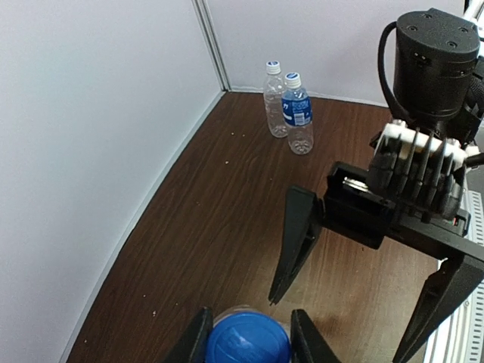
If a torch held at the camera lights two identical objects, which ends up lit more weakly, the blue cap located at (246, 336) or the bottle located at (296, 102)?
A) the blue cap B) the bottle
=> B
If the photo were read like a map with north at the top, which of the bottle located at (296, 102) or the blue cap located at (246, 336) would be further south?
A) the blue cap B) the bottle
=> A
